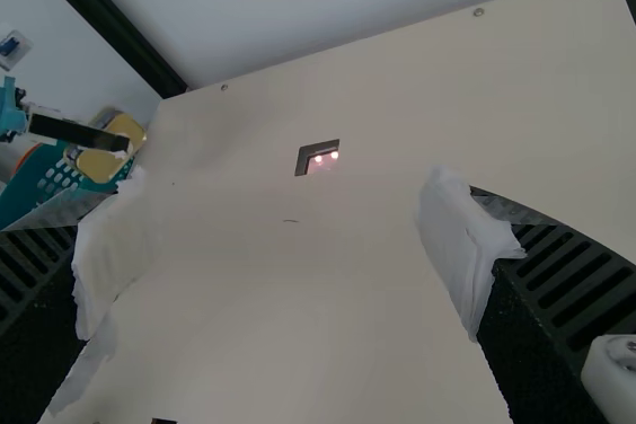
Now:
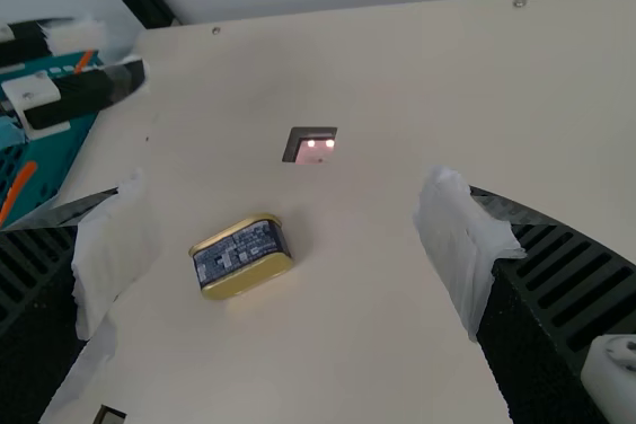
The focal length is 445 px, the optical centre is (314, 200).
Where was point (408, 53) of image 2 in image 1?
[391, 70]
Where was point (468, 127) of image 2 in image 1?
[452, 116]
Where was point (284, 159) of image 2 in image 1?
[296, 173]
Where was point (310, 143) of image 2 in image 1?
[318, 159]
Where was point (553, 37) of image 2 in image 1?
[510, 33]
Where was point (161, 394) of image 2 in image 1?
[208, 397]
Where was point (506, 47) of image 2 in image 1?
[473, 49]
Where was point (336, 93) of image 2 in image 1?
[334, 113]
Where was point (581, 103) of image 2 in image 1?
[544, 77]
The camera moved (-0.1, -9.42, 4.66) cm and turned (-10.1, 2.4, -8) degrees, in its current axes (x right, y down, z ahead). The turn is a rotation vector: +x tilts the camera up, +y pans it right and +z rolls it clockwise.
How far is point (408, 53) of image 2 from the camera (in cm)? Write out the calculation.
Same point in image 1: (391, 70)
Lens distortion: small
With the camera's turn undone = (391, 70) rotated by (10.1, -2.4, 8) degrees = (401, -7)
Parallax in y = -7 − 53 = -60 px
Pixels from centre = -7 − 200 = -207 px
Depth = (focal length × move down − pixels from centre × move ahead) ÷ parallax = (445 × (-9.42) − (-207) × 4.66) ÷ (-60) = (-4191.9 − (-964.62)) ÷ (-60) = -3227.28 ÷ (-60) = 53.8 cm
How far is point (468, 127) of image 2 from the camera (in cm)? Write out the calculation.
Same point in image 1: (452, 116)
Lens distortion: small
With the camera's turn undone = (452, 116) rotated by (10.1, -2.4, 8) degrees = (454, 53)
Parallax in y = 53 − 127 = -74 px
Pixels from centre = 53 − 200 = -147 px
Depth = (focal length × move down − pixels from centre × move ahead) ÷ parallax = (445 × (-9.42) − (-147) × 4.66) ÷ (-74) = (-4191.9 − (-685.02)) ÷ (-74) = -3506.88 ÷ (-74) = 47.4 cm
